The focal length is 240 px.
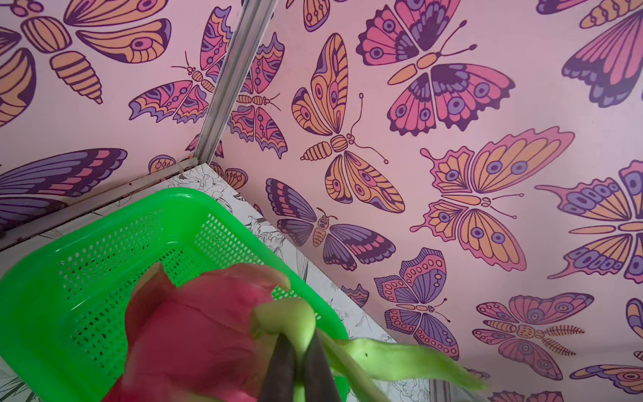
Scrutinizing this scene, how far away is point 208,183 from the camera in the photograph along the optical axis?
0.54 m

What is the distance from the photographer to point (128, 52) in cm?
30.4

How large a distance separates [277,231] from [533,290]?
51.0cm

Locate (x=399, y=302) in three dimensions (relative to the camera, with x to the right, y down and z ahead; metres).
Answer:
(0.180, 0.225, 0.596)

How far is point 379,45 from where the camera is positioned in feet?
1.35

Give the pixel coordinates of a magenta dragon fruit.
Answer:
(196, 340)

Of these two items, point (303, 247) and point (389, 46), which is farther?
point (303, 247)

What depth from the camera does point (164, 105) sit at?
41.2 centimetres

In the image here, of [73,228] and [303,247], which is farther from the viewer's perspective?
[303,247]

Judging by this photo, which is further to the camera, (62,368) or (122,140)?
(122,140)

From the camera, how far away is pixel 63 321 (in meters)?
0.26

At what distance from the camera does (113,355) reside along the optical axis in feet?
0.90

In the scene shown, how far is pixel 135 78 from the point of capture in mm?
335

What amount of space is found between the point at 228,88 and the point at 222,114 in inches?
2.18

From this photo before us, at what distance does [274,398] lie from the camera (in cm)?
6.1

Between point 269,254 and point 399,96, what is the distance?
33.1 cm

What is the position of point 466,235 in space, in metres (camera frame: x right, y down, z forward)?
(0.270, 0.061, 0.485)

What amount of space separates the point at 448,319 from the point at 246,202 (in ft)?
1.71
